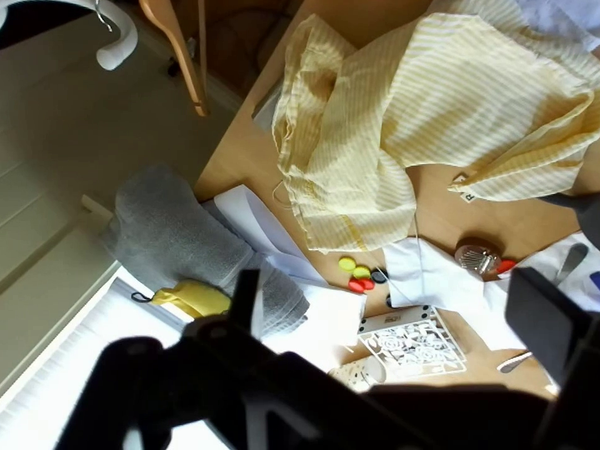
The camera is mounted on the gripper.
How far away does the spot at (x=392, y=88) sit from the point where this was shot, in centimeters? Close to 48.8 cm.
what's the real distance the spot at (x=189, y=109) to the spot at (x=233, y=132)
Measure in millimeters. Around 733 mm.
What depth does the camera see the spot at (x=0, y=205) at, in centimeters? 91.2 cm from the camera.
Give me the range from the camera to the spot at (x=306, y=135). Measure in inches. Around 24.7 in.
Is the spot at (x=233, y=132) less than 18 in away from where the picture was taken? No.
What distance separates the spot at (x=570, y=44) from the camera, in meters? That's 0.495 m.
